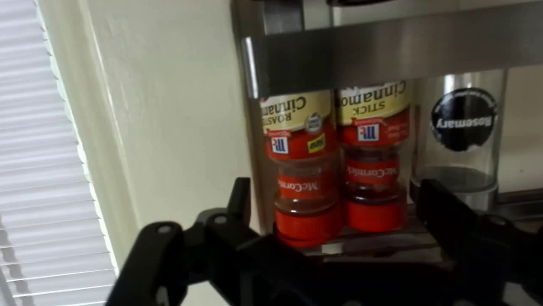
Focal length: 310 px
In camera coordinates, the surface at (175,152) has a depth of 20.5 cm.
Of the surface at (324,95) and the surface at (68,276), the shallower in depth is the surface at (324,95).
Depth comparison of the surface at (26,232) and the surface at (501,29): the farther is the surface at (26,232).
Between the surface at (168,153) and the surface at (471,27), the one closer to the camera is the surface at (471,27).
